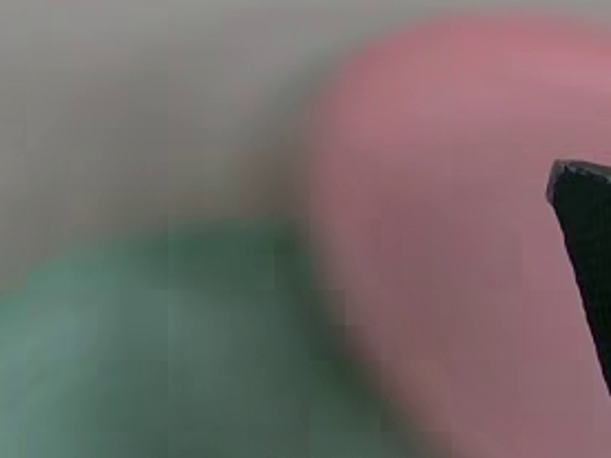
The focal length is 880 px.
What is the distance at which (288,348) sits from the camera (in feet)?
0.719

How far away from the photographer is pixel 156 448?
202mm

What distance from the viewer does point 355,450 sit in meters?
0.204

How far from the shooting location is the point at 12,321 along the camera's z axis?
0.213 metres

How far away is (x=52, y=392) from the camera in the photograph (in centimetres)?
20.6

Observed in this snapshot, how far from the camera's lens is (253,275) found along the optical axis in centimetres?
23.0

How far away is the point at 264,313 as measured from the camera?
0.225 metres

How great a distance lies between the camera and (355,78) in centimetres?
28.3

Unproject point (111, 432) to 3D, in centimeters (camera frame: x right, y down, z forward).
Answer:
(-4.4, 4.7, 20.3)

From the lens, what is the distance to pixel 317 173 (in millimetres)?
254
